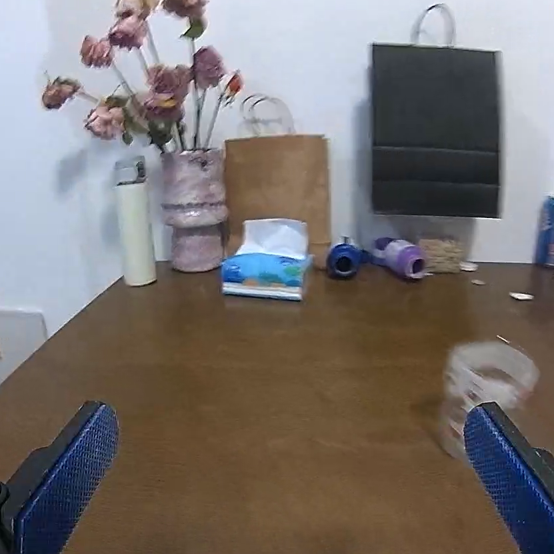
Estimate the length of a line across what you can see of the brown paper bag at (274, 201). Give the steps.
Physical size: about 20.8 cm
Edges: (227, 203), (329, 200)
Size in the image = sqrt((329 - 227)^2 + (203 - 200)^2) = 102 px
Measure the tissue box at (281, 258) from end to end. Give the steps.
Physical size: about 13.2 cm
Edges: (233, 255), (310, 261)
Size in the image = sqrt((310 - 233)^2 + (261 - 255)^2) = 77 px
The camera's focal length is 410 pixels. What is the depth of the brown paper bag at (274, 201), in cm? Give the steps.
Distance = focal length * physical size / size in the image = 410 * 20.8 / 102 = 83.6 cm
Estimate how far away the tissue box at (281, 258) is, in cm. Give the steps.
Distance = focal length * physical size / size in the image = 410 * 13.2 / 77 = 70.3 cm
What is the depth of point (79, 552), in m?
0.217
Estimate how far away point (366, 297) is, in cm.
68.5
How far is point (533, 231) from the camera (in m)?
0.857
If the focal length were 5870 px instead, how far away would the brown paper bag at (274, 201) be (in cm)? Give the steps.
Distance = focal length * physical size / size in the image = 5870 * 20.8 / 102 = 1197.0 cm
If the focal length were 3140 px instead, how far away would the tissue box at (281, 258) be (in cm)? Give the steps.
Distance = focal length * physical size / size in the image = 3140 * 13.2 / 77 = 538.3 cm
